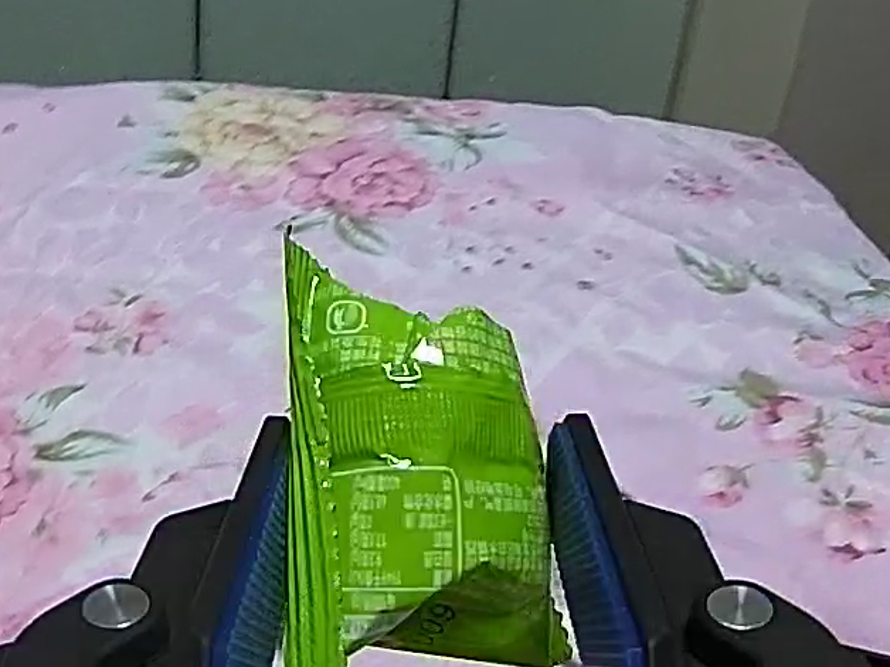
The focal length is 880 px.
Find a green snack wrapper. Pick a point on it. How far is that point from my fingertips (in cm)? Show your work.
Where the fingertips would meet: pixel (415, 459), depth ≈ 13.1 cm
Green snack wrapper: pixel (421, 545), depth ≈ 9.8 cm
Forward = object depth − fingertip depth = 9.8 − 13.1 = -3.3 cm
Right of the fingertips ≈ 0.1 cm
Down from the fingertips ≈ 0.2 cm
Total distance = √(forward² + right² + down²) = √((-3.3)² + 0.1² + 0.2²) = 3.3 cm
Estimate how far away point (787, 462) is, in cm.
31.6
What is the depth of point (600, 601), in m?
0.08
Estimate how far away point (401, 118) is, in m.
0.53
